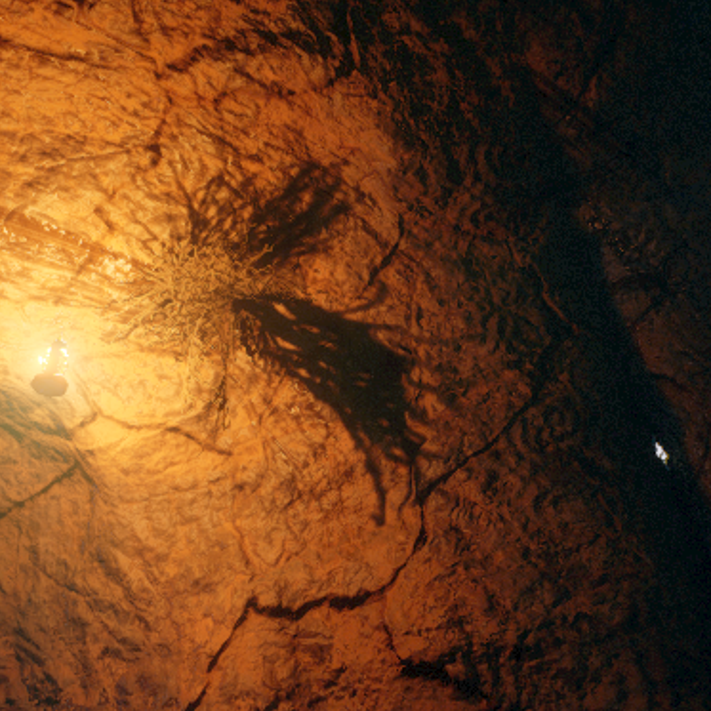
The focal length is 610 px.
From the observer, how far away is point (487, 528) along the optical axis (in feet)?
13.4

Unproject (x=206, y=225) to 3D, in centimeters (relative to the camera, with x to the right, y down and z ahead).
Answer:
(-119, -101, 494)

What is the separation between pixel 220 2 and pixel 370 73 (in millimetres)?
902

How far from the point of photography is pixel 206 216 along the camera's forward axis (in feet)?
16.0

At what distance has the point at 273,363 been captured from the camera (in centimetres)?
540

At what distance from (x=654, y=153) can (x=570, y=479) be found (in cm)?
233

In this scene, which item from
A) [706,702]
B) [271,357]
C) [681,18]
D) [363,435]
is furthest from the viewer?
[271,357]

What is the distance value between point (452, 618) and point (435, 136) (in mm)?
3051

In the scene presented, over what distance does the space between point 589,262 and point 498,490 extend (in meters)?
2.02

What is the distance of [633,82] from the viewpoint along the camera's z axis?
394cm

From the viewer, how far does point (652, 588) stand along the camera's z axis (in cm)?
356

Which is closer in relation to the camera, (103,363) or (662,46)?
(662,46)

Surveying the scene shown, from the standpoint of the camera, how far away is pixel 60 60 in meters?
3.84

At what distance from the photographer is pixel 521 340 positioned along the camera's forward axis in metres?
4.67

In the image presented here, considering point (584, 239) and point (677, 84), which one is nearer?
point (677, 84)

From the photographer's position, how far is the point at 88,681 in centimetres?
523

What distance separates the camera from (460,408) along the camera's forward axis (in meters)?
4.64

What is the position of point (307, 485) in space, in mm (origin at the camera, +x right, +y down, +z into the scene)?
(-413, 1132, 5153)

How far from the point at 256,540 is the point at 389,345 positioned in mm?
2003

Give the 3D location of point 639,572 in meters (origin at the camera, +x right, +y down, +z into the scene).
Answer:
(1.72, 1.33, 3.62)

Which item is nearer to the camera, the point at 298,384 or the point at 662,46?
the point at 662,46

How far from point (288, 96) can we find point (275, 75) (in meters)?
0.18

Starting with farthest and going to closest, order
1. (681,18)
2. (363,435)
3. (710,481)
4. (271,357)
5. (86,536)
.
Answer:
(86,536) > (271,357) > (363,435) > (710,481) > (681,18)
